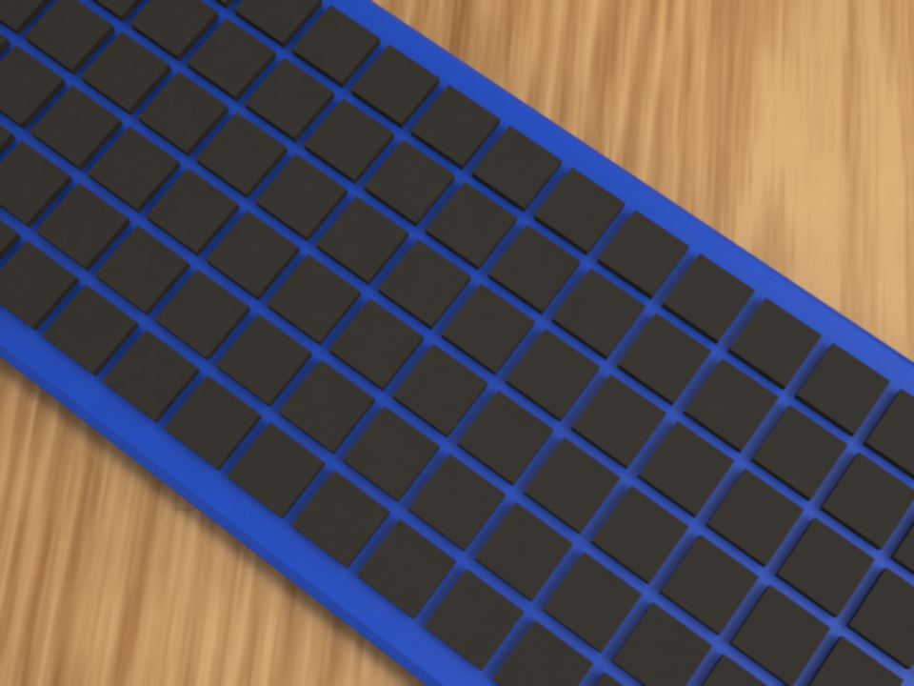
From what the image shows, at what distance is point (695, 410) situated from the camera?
316 mm

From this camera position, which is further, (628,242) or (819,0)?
(819,0)

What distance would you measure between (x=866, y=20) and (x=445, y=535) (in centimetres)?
18.3

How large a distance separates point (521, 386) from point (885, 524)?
0.089m

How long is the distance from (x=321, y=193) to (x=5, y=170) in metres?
0.079

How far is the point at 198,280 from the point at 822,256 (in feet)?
0.516

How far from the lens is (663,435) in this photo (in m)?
0.317

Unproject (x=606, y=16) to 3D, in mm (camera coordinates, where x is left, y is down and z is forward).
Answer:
(-41, -88, 365)

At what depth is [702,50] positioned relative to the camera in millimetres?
362

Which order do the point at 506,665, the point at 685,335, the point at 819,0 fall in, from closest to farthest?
the point at 506,665
the point at 685,335
the point at 819,0

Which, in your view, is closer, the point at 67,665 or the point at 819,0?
the point at 67,665

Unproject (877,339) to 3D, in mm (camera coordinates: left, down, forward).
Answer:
(-101, -1, 325)

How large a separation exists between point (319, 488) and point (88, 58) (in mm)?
127

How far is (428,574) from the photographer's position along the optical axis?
304 mm

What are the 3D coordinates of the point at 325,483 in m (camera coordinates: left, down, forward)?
(0.030, 0.032, 0.310)

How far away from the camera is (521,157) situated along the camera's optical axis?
334mm

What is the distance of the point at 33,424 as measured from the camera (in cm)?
33.1

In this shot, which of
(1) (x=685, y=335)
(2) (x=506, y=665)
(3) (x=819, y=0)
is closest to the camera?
(2) (x=506, y=665)

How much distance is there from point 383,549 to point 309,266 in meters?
0.071

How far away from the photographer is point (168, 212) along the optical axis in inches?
12.98

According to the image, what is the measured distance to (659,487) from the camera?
310mm

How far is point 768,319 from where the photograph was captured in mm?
322
